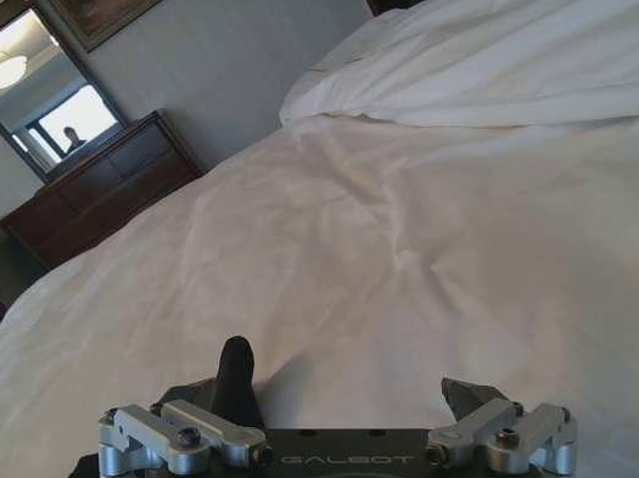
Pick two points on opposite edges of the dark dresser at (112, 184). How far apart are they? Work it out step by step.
Actual size ~ 113.6 cm
Endpoints: (23, 243), (179, 141)
Size in pixels = sqrt((179 - 23)**2 + (243 - 141)**2) = 186 px
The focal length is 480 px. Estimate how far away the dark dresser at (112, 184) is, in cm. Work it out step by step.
Depth = focal length * actual size / size in pixels = 480 * 113.6 / 186 = 293.2 cm
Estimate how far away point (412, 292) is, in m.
0.33
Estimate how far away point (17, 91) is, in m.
2.98
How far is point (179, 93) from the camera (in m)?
3.19
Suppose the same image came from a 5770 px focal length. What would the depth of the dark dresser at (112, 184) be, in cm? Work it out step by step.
Depth = focal length * actual size / size in pixels = 5770 * 113.6 / 186 = 3524.0 cm
